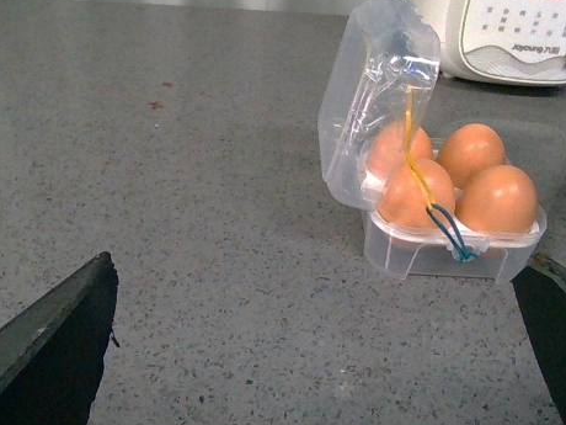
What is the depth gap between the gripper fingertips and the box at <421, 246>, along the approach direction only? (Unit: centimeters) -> 12.5 centimeters
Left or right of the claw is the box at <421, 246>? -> right
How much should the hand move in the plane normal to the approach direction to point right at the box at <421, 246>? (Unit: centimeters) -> right 6.9 centimeters and down 9.6 centimeters
